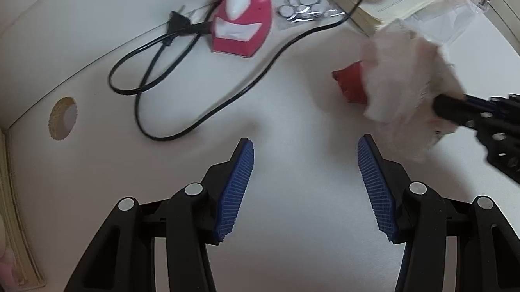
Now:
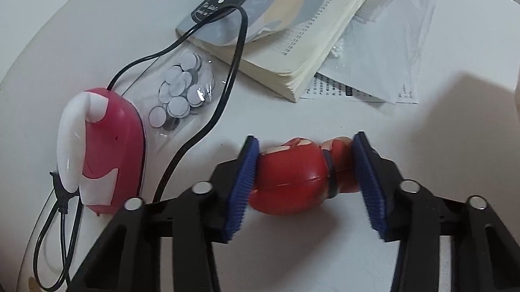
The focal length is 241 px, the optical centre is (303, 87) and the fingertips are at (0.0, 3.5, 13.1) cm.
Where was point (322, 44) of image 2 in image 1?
[397, 16]
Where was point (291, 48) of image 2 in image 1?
[382, 10]
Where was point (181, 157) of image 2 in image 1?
[301, 38]
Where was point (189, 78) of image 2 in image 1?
out of view
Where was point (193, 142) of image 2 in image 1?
[310, 32]
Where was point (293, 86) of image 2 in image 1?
[377, 28]
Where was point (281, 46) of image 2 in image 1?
[376, 7]
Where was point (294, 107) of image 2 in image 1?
[368, 41]
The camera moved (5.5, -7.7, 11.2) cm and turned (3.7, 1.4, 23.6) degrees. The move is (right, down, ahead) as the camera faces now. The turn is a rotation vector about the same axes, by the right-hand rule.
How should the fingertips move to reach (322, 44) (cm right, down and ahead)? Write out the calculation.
In image 1: (397, 16)
Lens distortion: too large to triangulate
Estimated depth ~ 16.5 cm
Right of the camera = (x - centre x) * depth / focal length = (322 - 303) * 16.5 / 241 = 1.3 cm
Down from the camera = (y - centre y) * depth / focal length = (44 - 87) * 16.5 / 241 = -2.9 cm
From the fingertips = (right, down, depth) - fingertips = (1.3, -2.9, 16.5) - (0.0, 3.5, 13.1) = (1.3, -6.4, 3.4) cm
Between the fingers? no
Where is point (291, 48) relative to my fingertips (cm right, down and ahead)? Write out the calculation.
In image 1: (382, 10)
Lens distortion: too large to triangulate
Estimated depth ~ 15.7 cm
Right of the camera = (x - centre x) * depth / focal length = (291 - 303) * 15.7 / 241 = -0.8 cm
Down from the camera = (y - centre y) * depth / focal length = (48 - 87) * 15.7 / 241 = -2.5 cm
From the fingertips = (right, down, depth) - fingertips = (-0.8, -2.5, 15.7) - (0.0, 3.5, 13.1) = (-0.8, -6.0, 2.6) cm
Between the fingers? no
